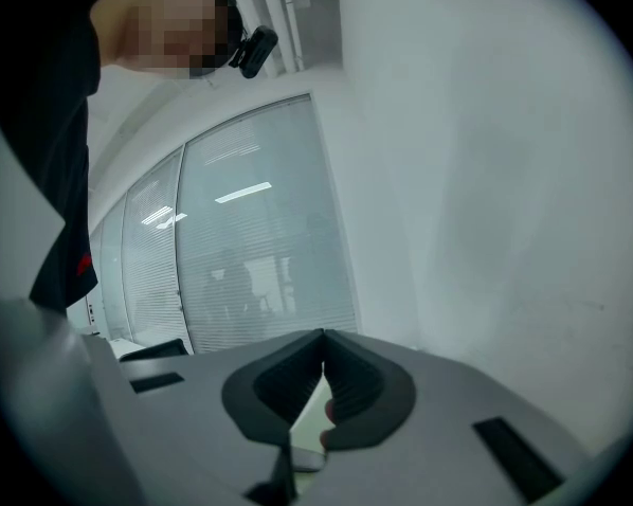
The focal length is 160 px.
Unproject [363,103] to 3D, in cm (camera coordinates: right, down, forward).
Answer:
(25.1, -83.0, 65.9)

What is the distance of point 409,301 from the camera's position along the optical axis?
62.8cm

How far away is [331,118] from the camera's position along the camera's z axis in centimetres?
74.6

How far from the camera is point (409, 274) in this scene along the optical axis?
24.91 inches

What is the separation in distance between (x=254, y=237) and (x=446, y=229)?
782 mm

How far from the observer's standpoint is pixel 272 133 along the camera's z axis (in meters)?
0.803

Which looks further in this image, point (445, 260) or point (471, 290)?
point (445, 260)

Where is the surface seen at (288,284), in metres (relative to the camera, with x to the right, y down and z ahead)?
(-0.130, 0.145, 0.731)

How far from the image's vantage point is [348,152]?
2.353 ft

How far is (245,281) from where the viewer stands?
2.511ft

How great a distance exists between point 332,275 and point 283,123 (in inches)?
36.81

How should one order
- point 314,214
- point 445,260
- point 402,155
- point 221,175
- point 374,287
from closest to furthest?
1. point 445,260
2. point 402,155
3. point 374,287
4. point 314,214
5. point 221,175

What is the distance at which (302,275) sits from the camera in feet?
2.371

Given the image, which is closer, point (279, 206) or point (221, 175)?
point (279, 206)

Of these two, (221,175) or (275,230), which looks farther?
(221,175)

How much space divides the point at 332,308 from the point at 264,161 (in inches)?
33.29

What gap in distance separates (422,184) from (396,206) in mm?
233

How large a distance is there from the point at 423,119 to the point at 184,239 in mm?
1276

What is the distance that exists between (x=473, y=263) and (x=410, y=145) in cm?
41.1

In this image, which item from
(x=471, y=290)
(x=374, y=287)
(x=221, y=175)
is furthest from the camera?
(x=221, y=175)

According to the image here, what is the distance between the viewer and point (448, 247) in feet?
1.211

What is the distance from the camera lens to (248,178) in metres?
0.799

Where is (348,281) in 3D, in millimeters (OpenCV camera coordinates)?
(141, 124, 687)
